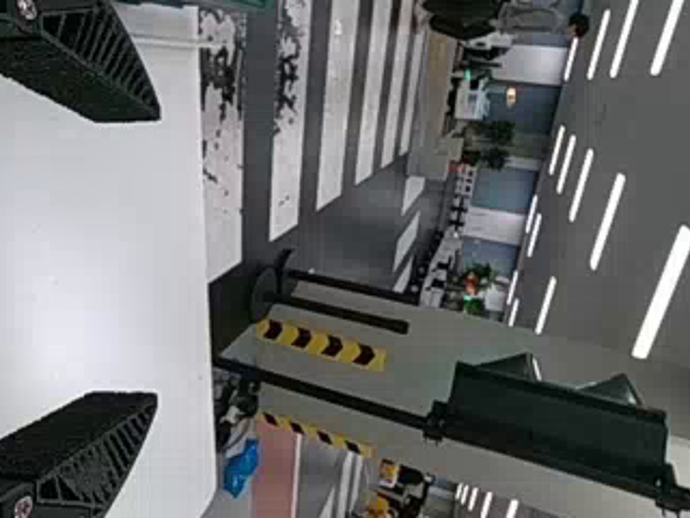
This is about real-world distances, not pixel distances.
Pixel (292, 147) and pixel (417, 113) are 13.8 ft apart.
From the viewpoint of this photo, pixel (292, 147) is 9.1 ft away.
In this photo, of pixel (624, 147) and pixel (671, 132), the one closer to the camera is pixel (671, 132).
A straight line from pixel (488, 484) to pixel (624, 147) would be 16.7 ft long.
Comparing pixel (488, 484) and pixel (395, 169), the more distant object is pixel (395, 169).
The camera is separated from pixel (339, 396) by 6.0 ft.
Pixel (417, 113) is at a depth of 21.4 ft.
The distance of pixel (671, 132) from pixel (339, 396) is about 14.5 ft.
